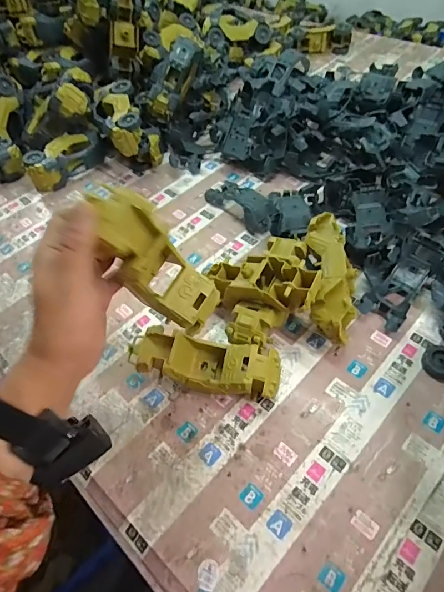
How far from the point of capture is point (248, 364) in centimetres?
43.8

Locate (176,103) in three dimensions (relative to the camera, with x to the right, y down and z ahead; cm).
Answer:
(-8.9, -37.9, 78.2)

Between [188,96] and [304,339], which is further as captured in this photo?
[188,96]

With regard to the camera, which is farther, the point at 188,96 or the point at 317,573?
the point at 188,96

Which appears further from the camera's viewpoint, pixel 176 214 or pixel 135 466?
pixel 176 214

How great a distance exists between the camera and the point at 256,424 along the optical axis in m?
0.446

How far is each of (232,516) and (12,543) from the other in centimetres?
20.7

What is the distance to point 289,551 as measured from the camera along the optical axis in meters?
0.370

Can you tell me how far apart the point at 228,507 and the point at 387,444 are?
7.03 inches

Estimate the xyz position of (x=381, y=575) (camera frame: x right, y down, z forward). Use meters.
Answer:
(0.142, 0.249, 0.354)

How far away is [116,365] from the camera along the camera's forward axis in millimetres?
507

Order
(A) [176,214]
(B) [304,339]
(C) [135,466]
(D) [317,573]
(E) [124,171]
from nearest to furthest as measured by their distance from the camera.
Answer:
(D) [317,573] < (C) [135,466] < (B) [304,339] < (A) [176,214] < (E) [124,171]

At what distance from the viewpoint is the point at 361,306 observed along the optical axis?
1.677 feet

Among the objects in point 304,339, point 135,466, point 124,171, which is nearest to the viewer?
point 135,466

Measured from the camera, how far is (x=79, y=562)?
87.6 centimetres

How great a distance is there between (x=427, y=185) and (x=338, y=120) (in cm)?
22.6

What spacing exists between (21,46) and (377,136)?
789mm

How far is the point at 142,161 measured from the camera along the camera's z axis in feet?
2.503

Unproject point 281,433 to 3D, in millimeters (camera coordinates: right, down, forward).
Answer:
(66, 151, 438)

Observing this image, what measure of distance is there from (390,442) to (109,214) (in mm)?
363

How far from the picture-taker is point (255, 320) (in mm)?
473

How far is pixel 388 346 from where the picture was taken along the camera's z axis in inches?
19.41

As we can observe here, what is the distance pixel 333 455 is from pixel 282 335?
0.514ft
